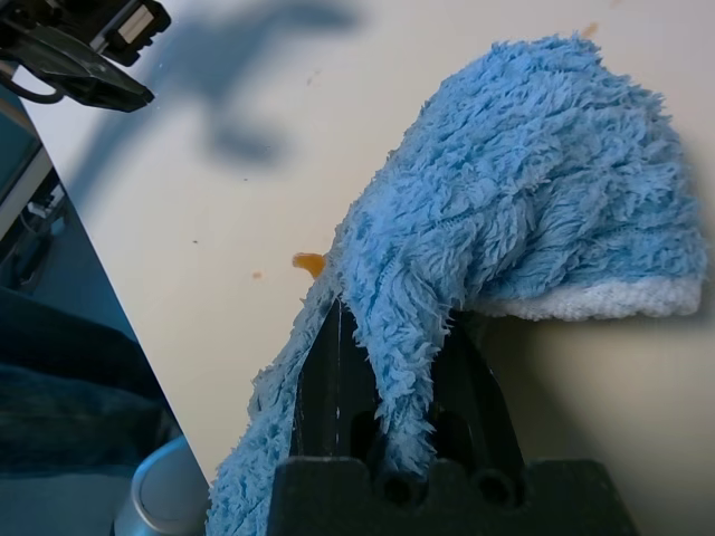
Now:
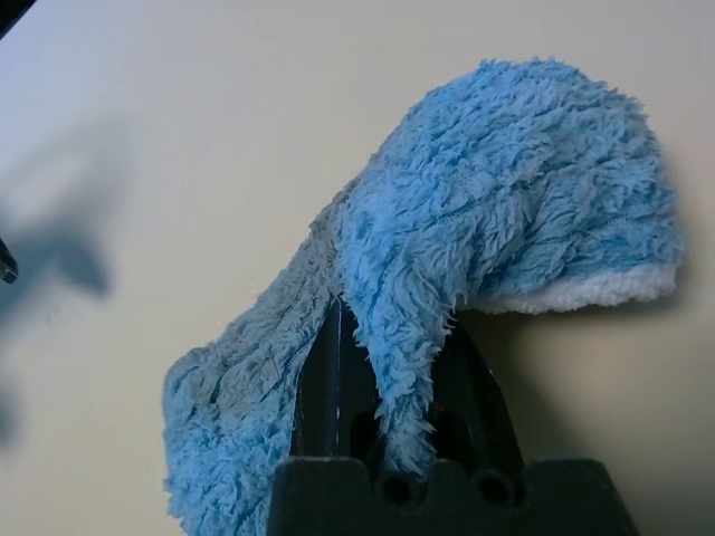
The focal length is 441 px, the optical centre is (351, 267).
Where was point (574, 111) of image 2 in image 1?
moved
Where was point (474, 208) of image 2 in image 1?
moved
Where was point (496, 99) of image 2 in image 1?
moved
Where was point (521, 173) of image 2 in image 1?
moved
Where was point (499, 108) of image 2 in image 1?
moved
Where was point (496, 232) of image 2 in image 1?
moved
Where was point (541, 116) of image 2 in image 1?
moved
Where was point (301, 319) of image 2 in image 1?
moved
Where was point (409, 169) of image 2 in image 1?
moved
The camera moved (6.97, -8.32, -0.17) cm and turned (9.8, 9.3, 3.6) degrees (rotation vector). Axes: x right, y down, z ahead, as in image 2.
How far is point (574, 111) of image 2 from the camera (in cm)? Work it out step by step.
Same point in image 1: it moved, so can't triangulate
Depth by eye ≈ 10.6 cm
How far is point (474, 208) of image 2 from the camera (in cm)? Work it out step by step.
Same point in image 1: it moved, so can't triangulate
Depth by eye ≈ 9.8 cm
